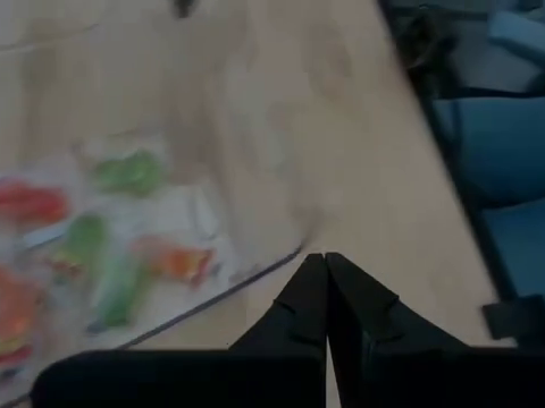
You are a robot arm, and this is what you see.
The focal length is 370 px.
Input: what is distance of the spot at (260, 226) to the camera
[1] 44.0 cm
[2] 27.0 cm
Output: 2
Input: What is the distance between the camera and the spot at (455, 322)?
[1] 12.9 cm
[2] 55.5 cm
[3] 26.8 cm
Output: 3
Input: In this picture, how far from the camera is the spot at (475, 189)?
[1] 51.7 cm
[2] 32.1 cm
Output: 2
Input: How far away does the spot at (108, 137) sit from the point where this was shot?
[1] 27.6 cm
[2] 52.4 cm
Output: 1
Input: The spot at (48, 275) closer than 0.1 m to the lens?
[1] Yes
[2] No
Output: 2
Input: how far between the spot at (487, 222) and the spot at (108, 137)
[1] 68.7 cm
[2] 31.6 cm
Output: 2
